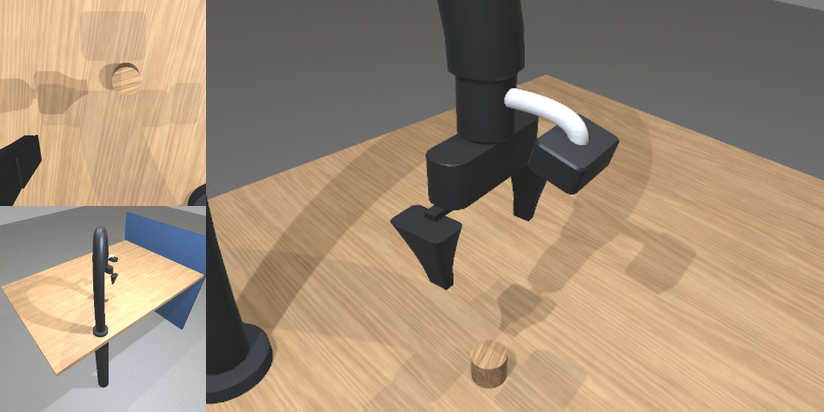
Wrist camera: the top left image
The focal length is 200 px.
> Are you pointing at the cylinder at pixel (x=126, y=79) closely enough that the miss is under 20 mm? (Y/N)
Y.
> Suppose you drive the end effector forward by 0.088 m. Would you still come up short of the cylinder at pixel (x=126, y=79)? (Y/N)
Y.
